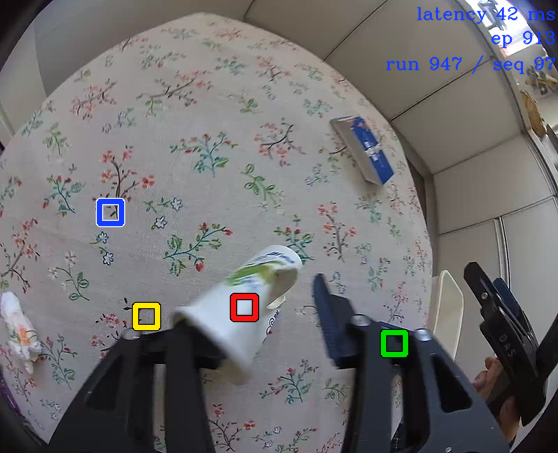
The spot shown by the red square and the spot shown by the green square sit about 6.3 cm from each other.
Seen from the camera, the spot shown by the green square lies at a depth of 6.7 cm.
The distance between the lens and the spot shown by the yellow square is 11.8 cm.
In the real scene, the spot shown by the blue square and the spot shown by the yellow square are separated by 7.9 cm, point to point.
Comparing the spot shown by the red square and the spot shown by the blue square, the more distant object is the spot shown by the blue square.
